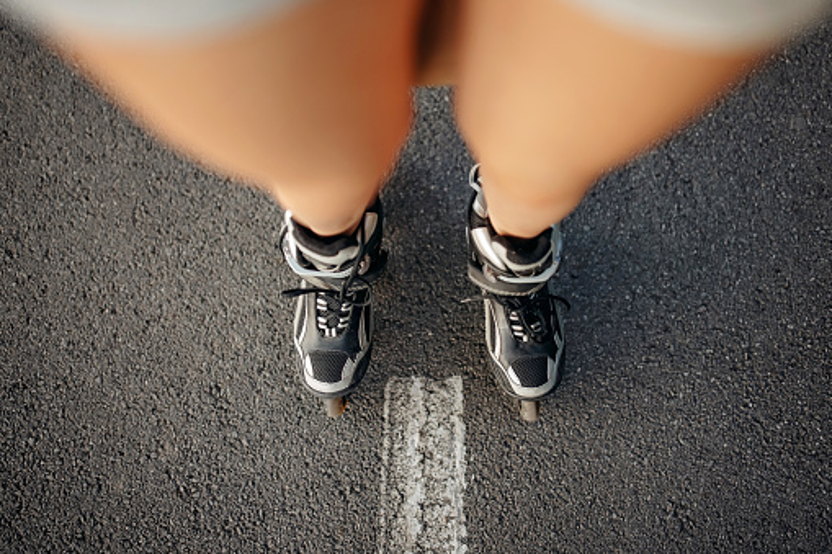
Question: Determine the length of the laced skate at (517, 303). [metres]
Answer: 0.306

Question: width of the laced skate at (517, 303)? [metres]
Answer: 0.090

